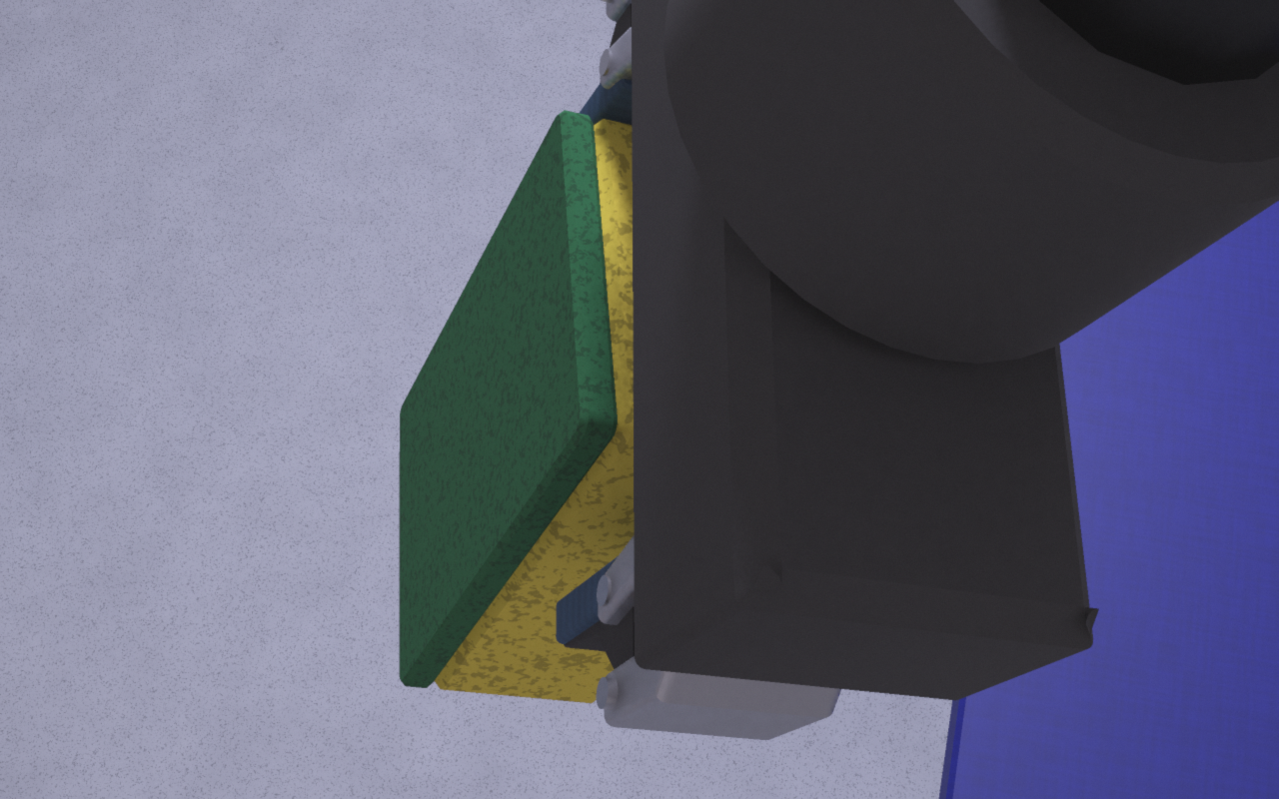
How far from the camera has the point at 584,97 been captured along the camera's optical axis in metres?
1.73

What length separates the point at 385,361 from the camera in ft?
5.11

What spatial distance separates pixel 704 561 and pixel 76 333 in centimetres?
148.6

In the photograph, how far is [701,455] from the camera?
0.20 metres

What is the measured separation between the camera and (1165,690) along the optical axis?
565 mm

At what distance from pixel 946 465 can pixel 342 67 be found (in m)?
1.63

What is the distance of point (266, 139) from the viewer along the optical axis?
1703mm

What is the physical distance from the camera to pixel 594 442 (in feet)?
0.83

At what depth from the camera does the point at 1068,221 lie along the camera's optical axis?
170mm

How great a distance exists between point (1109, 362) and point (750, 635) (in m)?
0.47

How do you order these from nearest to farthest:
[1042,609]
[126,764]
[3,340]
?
1. [1042,609]
2. [126,764]
3. [3,340]

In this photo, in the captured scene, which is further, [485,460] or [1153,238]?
[485,460]

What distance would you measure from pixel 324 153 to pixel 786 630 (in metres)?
1.56

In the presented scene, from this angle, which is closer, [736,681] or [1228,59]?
[1228,59]

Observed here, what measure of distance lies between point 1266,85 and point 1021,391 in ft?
0.16

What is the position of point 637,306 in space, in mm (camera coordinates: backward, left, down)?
(-226, 0, -12)

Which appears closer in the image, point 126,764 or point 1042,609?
point 1042,609

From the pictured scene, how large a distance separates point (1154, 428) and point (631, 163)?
390 mm

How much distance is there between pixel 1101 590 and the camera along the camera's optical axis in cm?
58.5

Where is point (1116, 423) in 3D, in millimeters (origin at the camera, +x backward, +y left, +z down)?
(-621, -174, 9)

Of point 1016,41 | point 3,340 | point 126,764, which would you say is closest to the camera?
point 1016,41

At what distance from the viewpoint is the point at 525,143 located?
1.70 meters

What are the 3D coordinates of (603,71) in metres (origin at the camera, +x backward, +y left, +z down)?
(-0.282, 0.006, -0.054)
